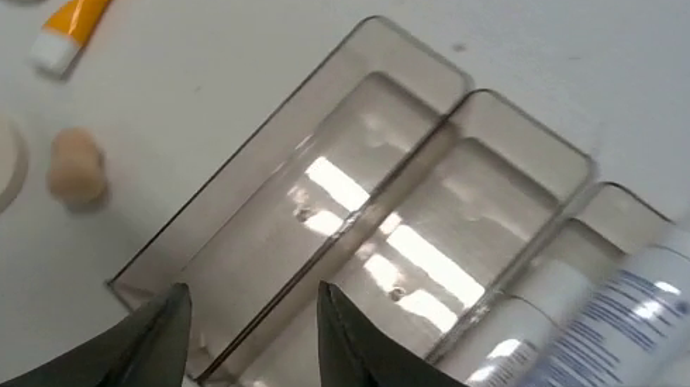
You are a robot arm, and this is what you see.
Operator: Scanning the image column by column from right to left, which do you reach first, the bottle at 637,324 or the white cap at 52,54?
Robot: the bottle
Operator: If the photo were read like a map with north at the top, which of the bottle at 637,324 or the white cap at 52,54 would be further south?
Robot: the bottle
Operator: Suppose I rotate this shot 90° clockwise to make it portrait. Will the white cap at 52,54 sit higher or lower in the frame than the bottle at 637,324?
Robot: higher
